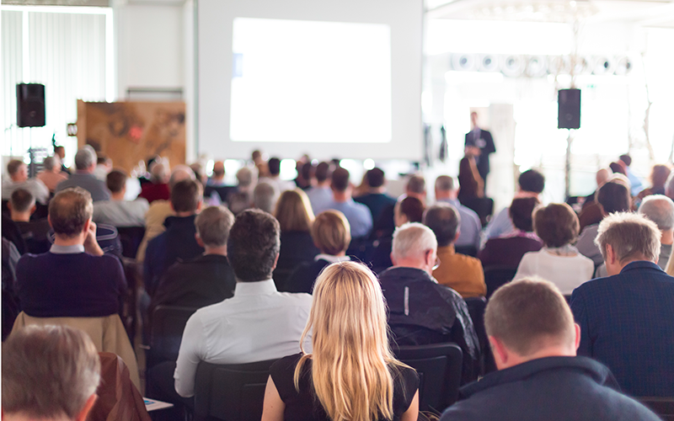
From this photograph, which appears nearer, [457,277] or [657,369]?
[657,369]

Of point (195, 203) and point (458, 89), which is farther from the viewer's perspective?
point (458, 89)

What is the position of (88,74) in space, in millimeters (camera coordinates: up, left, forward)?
(2861, 5217, 13008)

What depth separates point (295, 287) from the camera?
312cm

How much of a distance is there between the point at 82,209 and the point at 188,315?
698 mm

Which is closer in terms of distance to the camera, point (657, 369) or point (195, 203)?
point (657, 369)

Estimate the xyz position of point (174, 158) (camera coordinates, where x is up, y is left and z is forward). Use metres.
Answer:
(0.88, 2.75, 10.48)

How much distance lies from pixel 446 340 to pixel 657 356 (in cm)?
76

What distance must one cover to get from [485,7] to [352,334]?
10791 mm

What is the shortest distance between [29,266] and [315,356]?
1623 mm

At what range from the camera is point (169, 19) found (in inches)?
533

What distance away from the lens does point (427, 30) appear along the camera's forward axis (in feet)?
44.6

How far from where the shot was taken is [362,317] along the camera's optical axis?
1516mm

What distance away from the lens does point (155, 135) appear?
10.3 meters

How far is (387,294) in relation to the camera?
2.47m

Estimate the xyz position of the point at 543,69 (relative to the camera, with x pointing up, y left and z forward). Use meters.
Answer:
(2.95, -4.33, 12.95)

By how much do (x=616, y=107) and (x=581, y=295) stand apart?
12.9 meters

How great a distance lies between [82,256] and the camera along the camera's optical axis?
2.65m

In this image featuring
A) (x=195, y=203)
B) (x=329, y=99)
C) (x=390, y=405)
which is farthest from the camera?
(x=329, y=99)

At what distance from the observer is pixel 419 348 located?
81.7 inches

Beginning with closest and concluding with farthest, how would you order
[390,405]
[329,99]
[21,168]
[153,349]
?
[390,405] → [153,349] → [21,168] → [329,99]

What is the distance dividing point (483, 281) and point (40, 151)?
979cm

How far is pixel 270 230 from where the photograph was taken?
2326 mm
